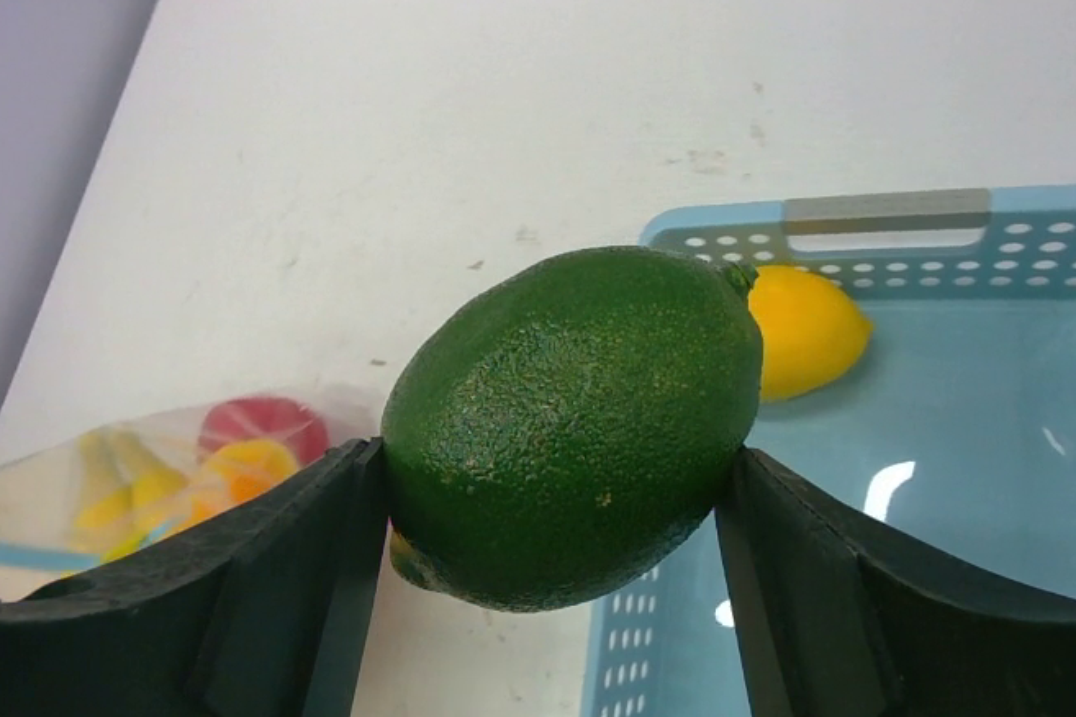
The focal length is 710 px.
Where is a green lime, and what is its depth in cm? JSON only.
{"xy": [572, 421], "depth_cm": 11.8}
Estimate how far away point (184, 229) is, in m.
0.592
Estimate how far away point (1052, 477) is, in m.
0.311
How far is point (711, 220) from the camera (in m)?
0.321
